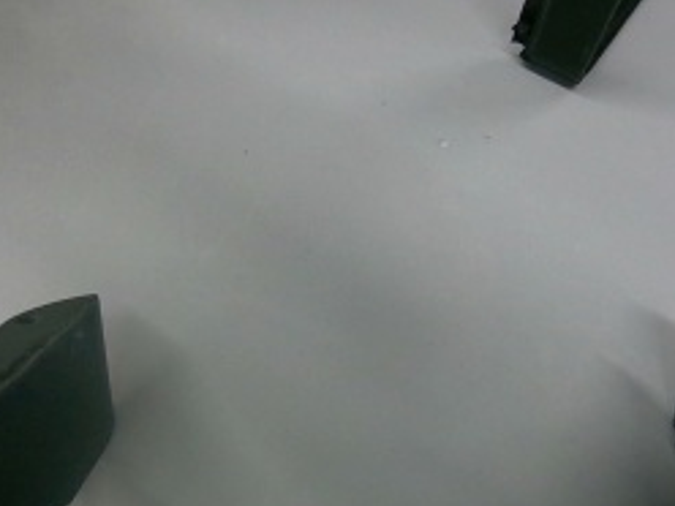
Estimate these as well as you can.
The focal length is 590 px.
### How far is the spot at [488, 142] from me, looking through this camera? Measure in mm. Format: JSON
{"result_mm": 132}

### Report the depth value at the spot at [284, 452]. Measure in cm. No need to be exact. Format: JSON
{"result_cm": 10}

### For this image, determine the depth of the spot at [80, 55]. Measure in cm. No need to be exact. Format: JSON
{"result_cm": 14}

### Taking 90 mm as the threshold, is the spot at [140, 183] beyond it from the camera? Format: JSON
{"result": true}

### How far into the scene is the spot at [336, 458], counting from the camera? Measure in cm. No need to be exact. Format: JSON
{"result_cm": 10}

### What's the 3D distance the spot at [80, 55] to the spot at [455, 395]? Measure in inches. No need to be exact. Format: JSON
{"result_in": 4}

